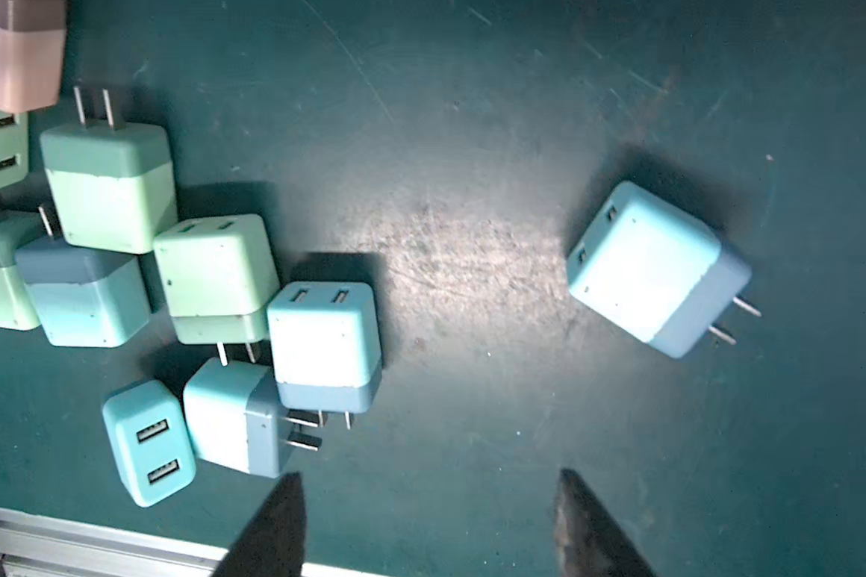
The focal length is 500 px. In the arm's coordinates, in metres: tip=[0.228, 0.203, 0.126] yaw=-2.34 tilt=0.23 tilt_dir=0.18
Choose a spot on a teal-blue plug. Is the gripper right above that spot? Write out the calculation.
Teal-blue plug: at (151, 446)
Spot straight below the gripper: (485, 263)
Gap right in the image ≈ -0.139 m
Gap up in the image ≈ -0.079 m
Image right, in the arm's axes = (cos(yaw), sin(yaw)) = (cos(-2.34), sin(-2.34)) = (-0.696, -0.718)
Image up, in the arm's axes = (-sin(yaw), cos(yaw)) = (0.718, -0.696)
Move = gap right × image right + gap up × image up = -0.139 × (-0.696, -0.718) + (-0.079) × (0.718, -0.696) = (0.040, 0.155) m
Target = tip + move = (0.228, 0.203) + (0.040, 0.155) = (0.268, 0.358) m
Length of the move = √(0.040² + 0.155²) = 0.160 m
Lined up (within 0.02 m)? 0.160 ≥ 0.02, so no
